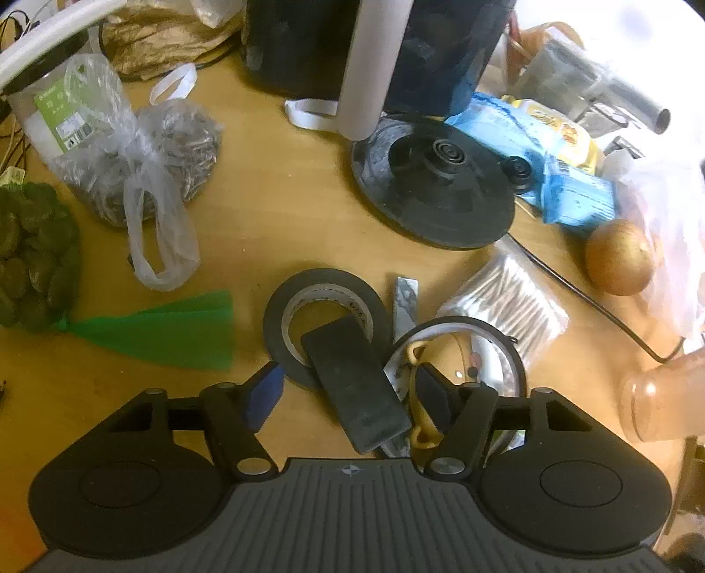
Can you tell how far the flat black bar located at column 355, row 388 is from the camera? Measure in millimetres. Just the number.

154

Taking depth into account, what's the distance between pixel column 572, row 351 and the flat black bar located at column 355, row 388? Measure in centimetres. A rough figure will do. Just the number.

17

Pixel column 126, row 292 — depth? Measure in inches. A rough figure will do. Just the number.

7

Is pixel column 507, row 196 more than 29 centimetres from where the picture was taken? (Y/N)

N

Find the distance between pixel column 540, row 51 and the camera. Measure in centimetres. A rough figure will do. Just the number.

21

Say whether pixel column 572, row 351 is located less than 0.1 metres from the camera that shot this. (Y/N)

N

